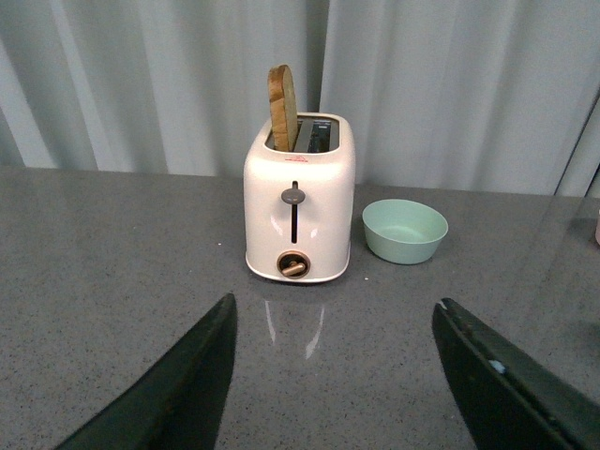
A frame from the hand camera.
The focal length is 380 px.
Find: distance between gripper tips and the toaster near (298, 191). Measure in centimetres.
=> Distance is 27.8 cm.
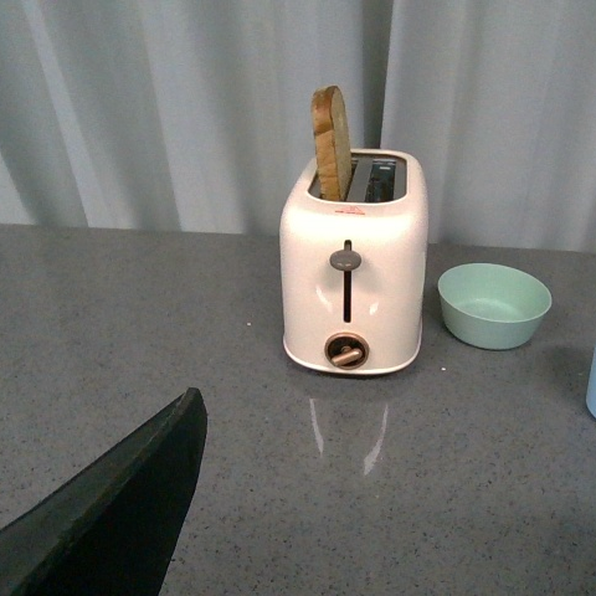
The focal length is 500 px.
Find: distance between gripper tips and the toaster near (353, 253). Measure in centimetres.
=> Distance is 27.8 cm.
